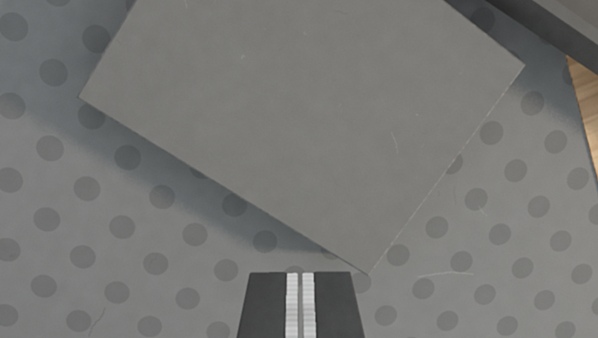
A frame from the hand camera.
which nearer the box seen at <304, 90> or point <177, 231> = box seen at <304, 90>
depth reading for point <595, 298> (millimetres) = 273
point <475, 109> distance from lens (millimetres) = 217
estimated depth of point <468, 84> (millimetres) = 214
